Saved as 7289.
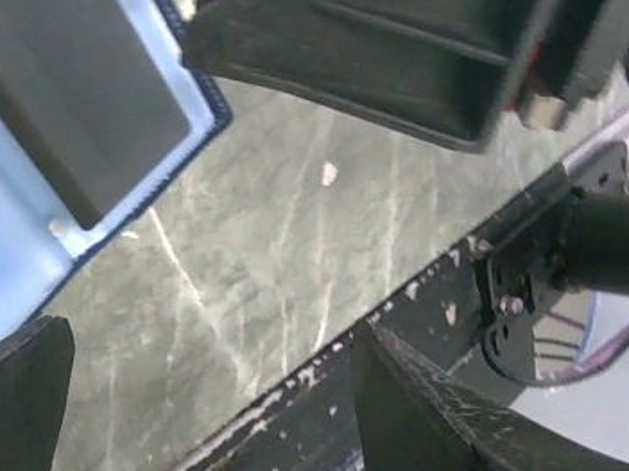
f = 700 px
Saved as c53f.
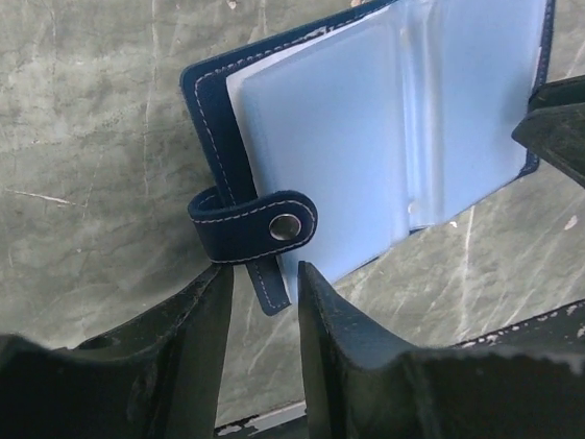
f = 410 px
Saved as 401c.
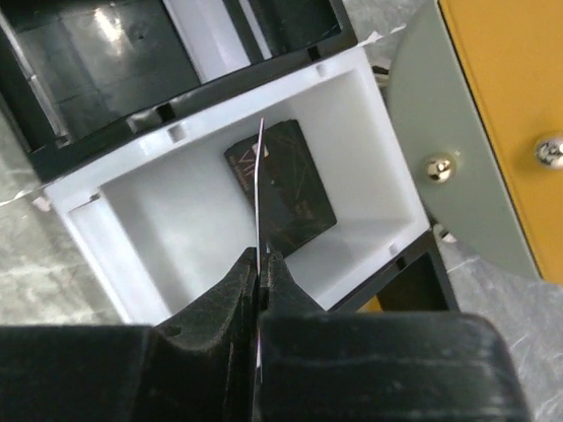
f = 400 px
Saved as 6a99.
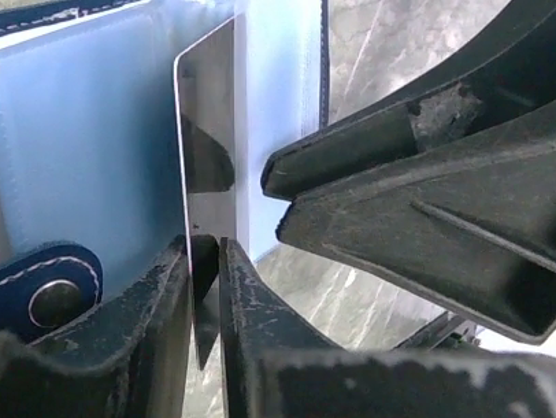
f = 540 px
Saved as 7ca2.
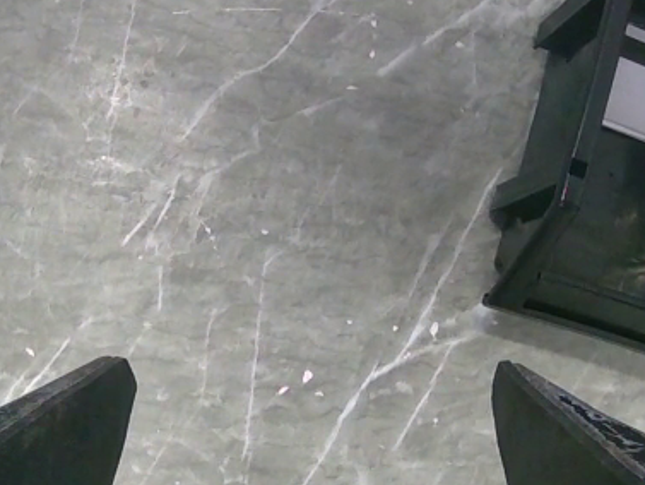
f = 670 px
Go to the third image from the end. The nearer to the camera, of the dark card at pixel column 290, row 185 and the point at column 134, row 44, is the point at column 134, row 44.
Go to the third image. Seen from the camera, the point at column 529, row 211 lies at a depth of 26.6 centimeters.
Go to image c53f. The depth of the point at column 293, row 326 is 18.9 centimeters.
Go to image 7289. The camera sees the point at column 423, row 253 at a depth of 36.7 centimeters.
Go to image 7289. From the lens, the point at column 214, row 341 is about 26.8 centimeters away.
